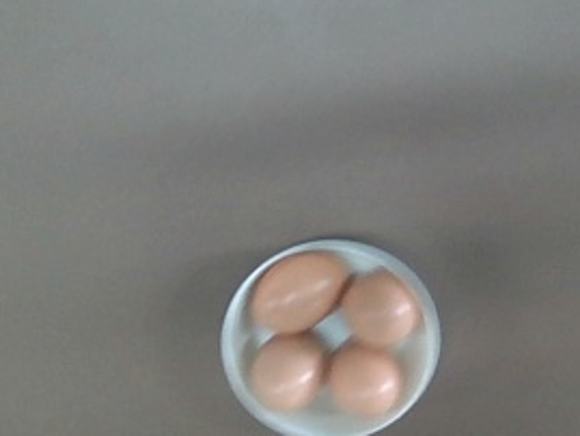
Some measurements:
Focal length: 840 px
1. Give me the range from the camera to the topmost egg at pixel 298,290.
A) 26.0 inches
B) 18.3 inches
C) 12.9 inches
B
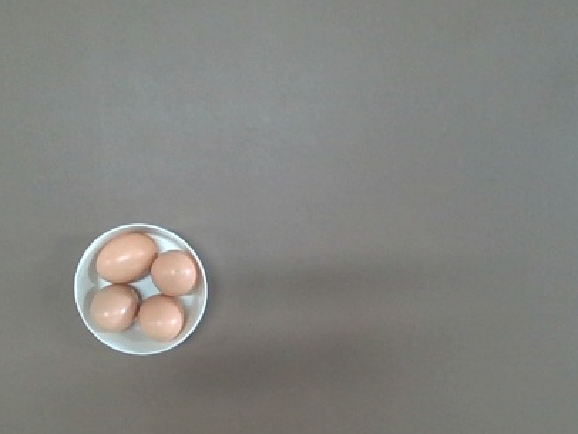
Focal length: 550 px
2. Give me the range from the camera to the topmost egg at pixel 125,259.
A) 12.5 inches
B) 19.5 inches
B
